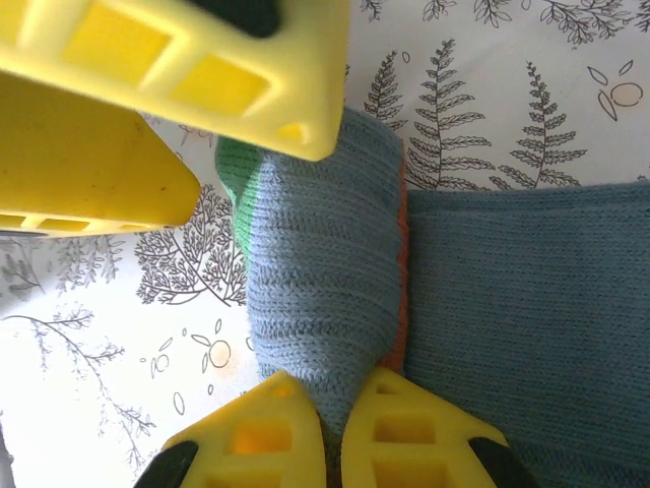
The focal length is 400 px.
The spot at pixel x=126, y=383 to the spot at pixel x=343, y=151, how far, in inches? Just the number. 4.8
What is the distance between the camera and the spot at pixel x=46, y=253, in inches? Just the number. 7.6
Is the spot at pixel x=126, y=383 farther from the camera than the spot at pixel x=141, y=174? yes
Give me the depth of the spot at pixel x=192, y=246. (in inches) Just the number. 6.1
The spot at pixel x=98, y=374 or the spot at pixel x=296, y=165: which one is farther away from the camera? spot at pixel x=98, y=374
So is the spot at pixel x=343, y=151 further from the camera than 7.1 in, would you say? no
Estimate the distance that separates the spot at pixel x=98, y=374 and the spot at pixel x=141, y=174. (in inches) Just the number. 3.9
